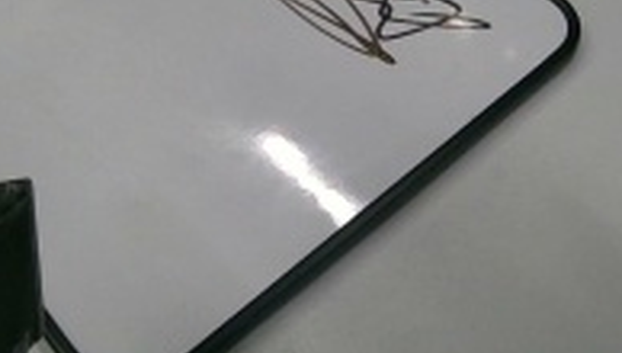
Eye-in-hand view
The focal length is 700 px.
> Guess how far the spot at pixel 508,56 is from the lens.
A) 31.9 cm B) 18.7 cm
B)
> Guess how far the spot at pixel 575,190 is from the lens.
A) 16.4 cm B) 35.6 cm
A)
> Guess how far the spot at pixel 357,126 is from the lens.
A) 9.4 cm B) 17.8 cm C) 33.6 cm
B)
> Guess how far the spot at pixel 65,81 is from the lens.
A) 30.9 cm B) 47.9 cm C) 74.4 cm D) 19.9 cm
D)
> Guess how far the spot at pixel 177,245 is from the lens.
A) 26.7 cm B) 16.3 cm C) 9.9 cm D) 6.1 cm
B)
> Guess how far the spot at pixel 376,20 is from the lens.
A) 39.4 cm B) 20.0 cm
B)
